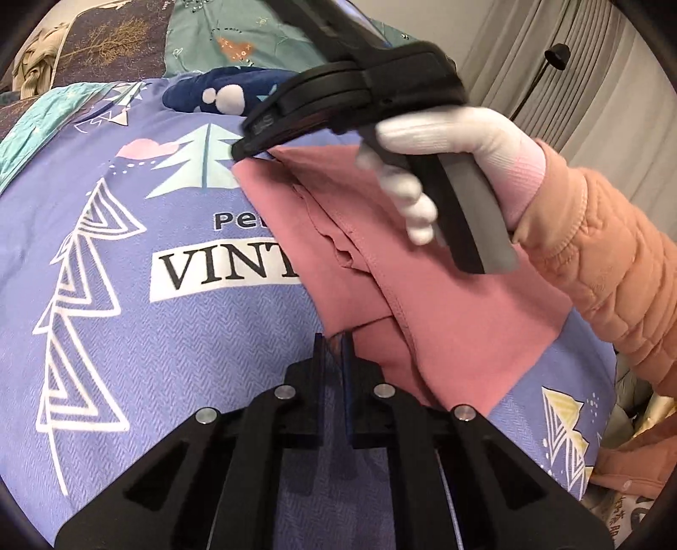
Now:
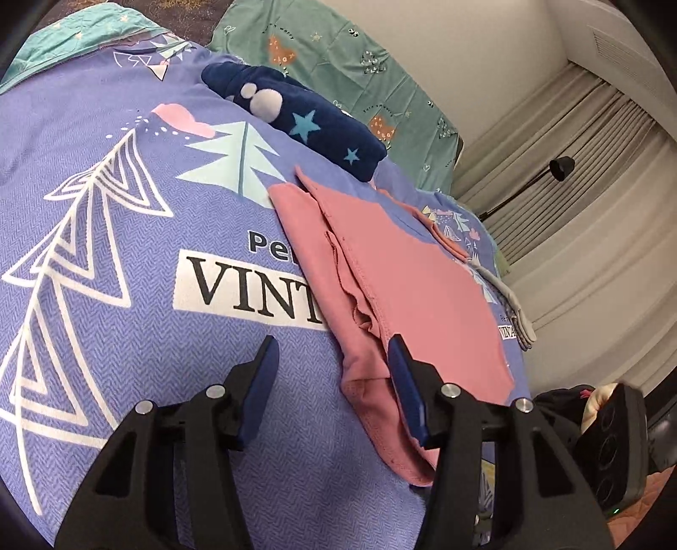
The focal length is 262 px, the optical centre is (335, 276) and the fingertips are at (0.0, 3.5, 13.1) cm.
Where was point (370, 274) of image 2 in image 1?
[345, 208]
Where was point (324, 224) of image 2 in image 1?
[291, 180]
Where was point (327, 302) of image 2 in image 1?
[299, 251]
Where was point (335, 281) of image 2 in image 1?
[309, 228]
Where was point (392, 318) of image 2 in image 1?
[376, 245]
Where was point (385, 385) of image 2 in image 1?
[386, 326]
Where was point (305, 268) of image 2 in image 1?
[274, 227]
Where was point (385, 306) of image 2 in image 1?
[367, 234]
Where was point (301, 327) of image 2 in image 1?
[276, 283]
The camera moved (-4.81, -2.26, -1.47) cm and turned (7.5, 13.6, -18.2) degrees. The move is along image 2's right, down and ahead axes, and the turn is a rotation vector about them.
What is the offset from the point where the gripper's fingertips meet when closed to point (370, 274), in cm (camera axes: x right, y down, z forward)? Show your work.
In image 1: (345, 208)
Lens distortion: small
With the camera's turn undone = (345, 208) rotated by (-7.5, -13.6, 18.2) degrees = (299, 239)
Disparity in x = 299 - 370 = -71 px
Pixels from centre = 299 - 335 = -36 px
Depth = (focal length * move right - pixels from centre * move ahead) / disparity = (262 * (-4.81) - (-36) * (-1.47)) / (-71) = (-1260.22 - 52.92) / (-71) = -1313.14 / (-71) = 18.5 cm
Right of the camera = (x - centre x) * depth / focal length = (370 - 335) * 18.5 / 262 = 2.5 cm
Down from the camera = (y - centre y) * depth / focal length = (274 - 276) * 18.5 / 262 = -0.1 cm
From the fingertips = (right, down, depth) - fingertips = (2.5, -0.1, 18.5) - (0.0, 3.5, 13.1) = (2.5, -3.6, 5.4) cm
Between the fingers? no
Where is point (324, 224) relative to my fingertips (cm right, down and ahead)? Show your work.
In image 1: (291, 180)
Lens distortion: small
With the camera's turn undone = (291, 180) rotated by (-7.5, -13.6, 18.2) degrees = (256, 194)
Disparity in x = 256 - 324 = -68 px
Pixels from centre = 256 - 335 = -79 px
Depth = (focal length * move right - pixels from centre * move ahead) / disparity = (262 * (-4.81) - (-79) * (-1.47)) / (-68) = (-1260.22 - 116.13) / (-68) = -1376.35 / (-68) = 20.2 cm
Right of the camera = (x - centre x) * depth / focal length = (324 - 335) * 20.2 / 262 = -0.8 cm
Down from the camera = (y - centre y) * depth / focal length = (224 - 276) * 20.2 / 262 = -4.0 cm
From the fingertips = (right, down, depth) - fingertips = (-0.8, -4.0, 20.2) - (0.0, 3.5, 13.1) = (-0.8, -7.5, 7.1) cm
Between the fingers? no
